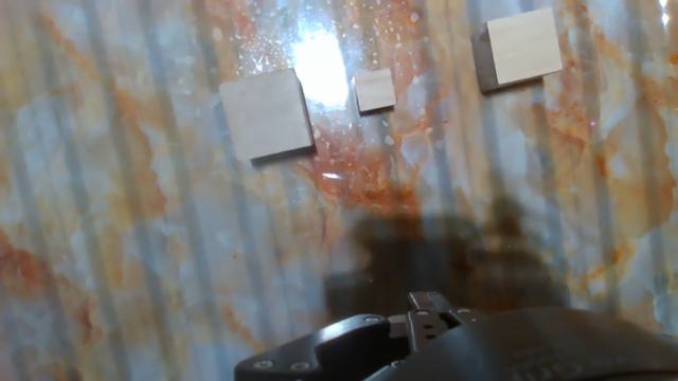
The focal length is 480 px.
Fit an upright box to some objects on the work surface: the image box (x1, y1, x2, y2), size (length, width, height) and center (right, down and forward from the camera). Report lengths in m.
white square block: [474, 7, 563, 91]; [0.055, 0.049, 0.049]; [0.139, -0.111, 0.387] m

